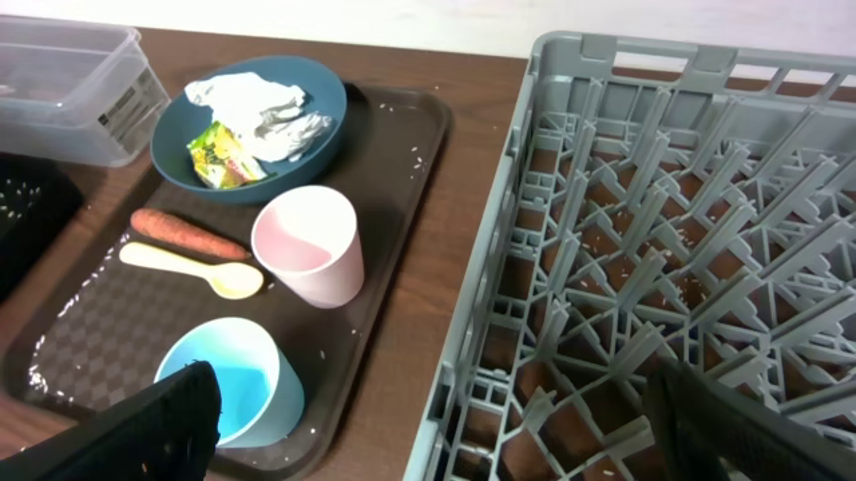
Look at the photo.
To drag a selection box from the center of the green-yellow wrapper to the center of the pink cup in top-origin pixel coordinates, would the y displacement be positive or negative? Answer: Positive.
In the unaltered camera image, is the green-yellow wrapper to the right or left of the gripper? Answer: Left.
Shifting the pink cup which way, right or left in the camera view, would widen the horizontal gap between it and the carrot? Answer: Right.
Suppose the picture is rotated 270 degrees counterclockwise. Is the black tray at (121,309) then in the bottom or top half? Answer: Top.
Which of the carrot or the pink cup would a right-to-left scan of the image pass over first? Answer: The pink cup.
